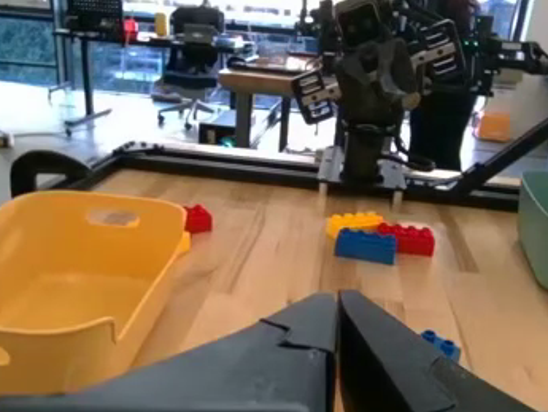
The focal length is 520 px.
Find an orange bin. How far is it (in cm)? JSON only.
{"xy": [15, 312], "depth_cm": 40.3}
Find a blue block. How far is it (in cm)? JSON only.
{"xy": [367, 245], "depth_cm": 55.4}
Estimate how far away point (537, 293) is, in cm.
51.1
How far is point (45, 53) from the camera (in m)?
4.534
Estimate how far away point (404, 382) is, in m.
0.066
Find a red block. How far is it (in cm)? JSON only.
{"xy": [416, 244], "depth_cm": 57.2}
